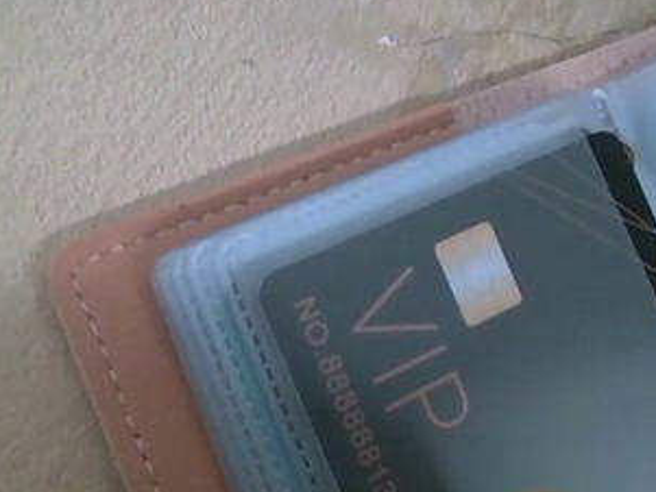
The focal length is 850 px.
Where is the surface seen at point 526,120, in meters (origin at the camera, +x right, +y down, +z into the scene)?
(0.026, -0.017, 0.115)

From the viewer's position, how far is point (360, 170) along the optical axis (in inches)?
4.56

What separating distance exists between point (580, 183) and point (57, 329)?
69 millimetres

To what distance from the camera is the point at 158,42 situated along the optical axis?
4.33 inches

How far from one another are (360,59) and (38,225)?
0.049 m

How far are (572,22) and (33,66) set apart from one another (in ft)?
0.261

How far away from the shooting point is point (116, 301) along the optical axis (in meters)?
0.103

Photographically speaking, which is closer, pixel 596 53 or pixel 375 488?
pixel 375 488

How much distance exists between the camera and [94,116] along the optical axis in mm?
106

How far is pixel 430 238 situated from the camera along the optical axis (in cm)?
10.4

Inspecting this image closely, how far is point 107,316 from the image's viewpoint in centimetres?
10.3

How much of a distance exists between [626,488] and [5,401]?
0.077 m

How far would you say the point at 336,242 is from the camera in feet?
0.333

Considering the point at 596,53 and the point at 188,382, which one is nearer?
the point at 188,382

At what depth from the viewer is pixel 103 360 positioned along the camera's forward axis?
0.102 meters

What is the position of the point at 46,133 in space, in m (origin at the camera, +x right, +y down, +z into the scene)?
(-0.035, -0.014, 0.104)

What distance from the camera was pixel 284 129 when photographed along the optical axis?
114 millimetres

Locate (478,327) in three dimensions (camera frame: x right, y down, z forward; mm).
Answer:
(18, 10, 105)

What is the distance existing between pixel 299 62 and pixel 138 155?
0.026 meters

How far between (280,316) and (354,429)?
1.6 centimetres
